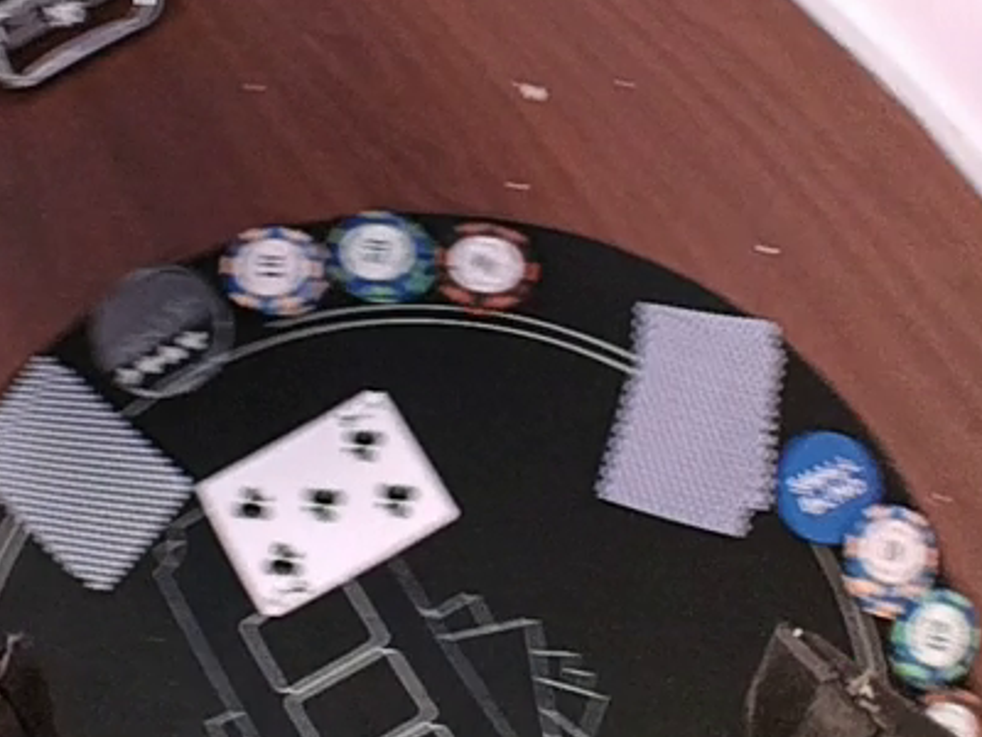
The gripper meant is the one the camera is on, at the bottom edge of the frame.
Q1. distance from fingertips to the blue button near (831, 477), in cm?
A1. roughly 28.7 centimetres

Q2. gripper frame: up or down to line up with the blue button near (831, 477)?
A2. down

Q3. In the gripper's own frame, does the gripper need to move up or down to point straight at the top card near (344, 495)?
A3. down

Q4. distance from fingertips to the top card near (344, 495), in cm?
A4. roughly 23.9 centimetres

